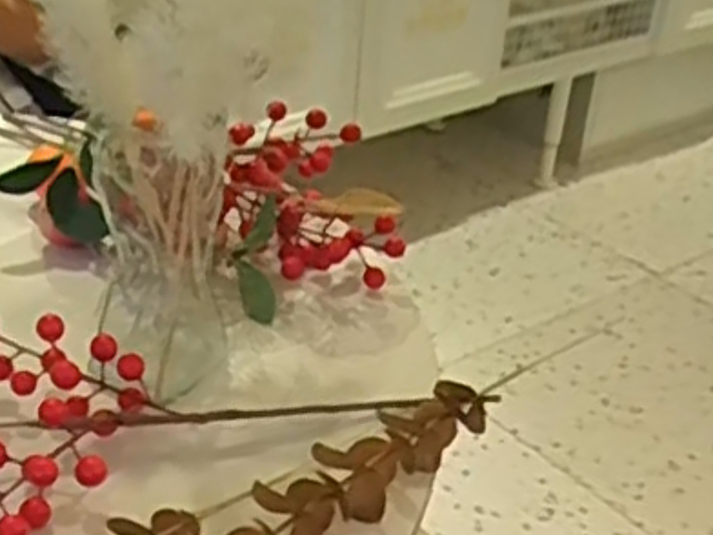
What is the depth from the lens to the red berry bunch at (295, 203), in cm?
74.3
